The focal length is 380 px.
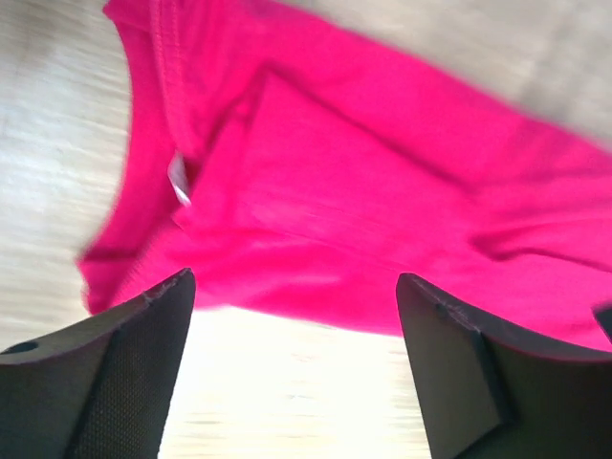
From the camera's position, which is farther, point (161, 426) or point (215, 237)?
point (215, 237)

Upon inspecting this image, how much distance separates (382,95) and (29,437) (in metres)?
0.224

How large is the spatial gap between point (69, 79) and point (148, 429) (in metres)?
0.179

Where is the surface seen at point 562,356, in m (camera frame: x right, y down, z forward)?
(0.044, 0.021, 0.064)

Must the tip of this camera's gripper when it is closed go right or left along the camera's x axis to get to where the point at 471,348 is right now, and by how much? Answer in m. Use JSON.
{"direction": "right", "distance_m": 0.041}

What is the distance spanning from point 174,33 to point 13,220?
0.148 metres

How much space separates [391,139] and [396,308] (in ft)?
0.470

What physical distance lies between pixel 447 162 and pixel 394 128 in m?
0.051

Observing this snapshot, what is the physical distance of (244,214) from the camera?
0.228m

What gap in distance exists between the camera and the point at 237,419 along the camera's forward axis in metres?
0.356

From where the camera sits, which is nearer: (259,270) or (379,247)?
(259,270)

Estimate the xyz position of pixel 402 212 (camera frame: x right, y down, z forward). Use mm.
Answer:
(67, -13, 264)

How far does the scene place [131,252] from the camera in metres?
0.241

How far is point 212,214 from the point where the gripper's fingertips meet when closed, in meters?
0.084

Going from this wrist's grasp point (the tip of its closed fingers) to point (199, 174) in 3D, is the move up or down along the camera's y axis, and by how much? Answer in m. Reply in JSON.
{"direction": "up", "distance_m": 0.050}

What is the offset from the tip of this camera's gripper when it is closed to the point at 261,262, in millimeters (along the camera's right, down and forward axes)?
(-27, 2, 100)

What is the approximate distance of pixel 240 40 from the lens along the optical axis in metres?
0.187

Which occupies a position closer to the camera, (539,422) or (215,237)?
(539,422)

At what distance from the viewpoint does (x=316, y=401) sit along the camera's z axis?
1.213 feet

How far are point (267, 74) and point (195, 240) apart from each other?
9.9 cm

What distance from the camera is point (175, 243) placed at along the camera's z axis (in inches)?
8.01

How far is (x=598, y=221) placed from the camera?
0.328 m

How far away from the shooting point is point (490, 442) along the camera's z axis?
79 millimetres

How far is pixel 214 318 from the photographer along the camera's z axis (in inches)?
11.40

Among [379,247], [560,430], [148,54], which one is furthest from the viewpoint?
[379,247]

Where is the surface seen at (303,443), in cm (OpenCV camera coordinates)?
(-0.4, 22.7, 40.1)

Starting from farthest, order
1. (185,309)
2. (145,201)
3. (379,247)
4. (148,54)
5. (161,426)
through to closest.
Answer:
(379,247), (145,201), (148,54), (185,309), (161,426)
